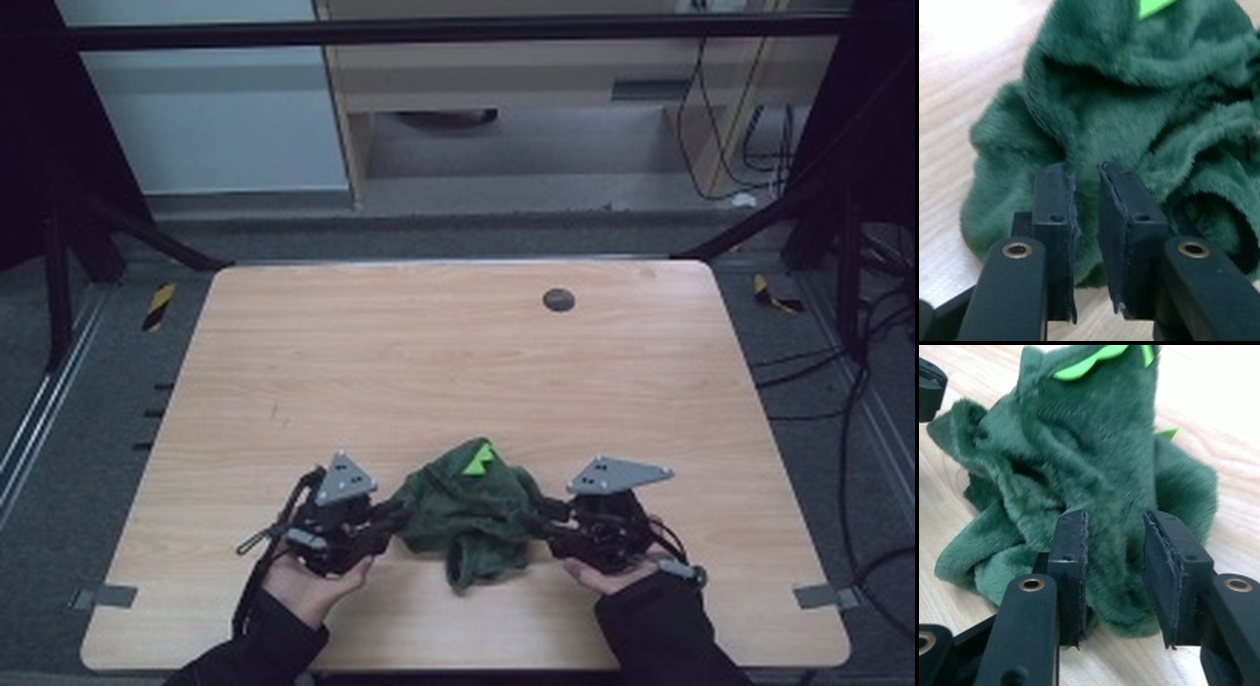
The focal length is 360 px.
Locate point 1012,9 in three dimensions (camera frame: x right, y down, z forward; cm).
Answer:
(-5.5, -11.6, 25.3)

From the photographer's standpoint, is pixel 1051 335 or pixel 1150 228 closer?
pixel 1150 228

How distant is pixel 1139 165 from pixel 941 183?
4.01 inches

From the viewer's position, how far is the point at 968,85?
209 millimetres

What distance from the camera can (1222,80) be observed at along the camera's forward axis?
0.16 m

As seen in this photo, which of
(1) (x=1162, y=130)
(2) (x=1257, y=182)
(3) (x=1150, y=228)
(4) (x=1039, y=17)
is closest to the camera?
(3) (x=1150, y=228)

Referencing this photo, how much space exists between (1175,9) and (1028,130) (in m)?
0.07

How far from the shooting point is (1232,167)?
0.16 metres

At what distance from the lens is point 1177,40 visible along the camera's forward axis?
0.14 metres

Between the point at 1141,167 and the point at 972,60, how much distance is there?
0.475ft

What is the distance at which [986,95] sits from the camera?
209 mm

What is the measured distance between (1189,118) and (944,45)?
0.16 meters

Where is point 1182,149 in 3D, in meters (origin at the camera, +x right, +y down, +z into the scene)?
(0.031, -0.007, 0.128)

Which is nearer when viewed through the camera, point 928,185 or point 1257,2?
point 928,185

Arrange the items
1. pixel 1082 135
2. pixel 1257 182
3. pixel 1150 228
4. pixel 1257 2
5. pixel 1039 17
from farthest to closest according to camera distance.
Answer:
pixel 1257 2, pixel 1039 17, pixel 1257 182, pixel 1082 135, pixel 1150 228

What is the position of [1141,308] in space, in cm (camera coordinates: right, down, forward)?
(1.1, 2.9, 7.8)

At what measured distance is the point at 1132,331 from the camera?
0.527 feet

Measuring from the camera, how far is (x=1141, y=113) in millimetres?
133

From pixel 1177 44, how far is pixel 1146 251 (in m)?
0.10

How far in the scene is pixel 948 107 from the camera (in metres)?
0.20

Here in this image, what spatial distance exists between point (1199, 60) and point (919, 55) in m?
0.17

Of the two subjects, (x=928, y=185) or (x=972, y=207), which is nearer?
(x=972, y=207)

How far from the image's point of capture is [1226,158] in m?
0.16
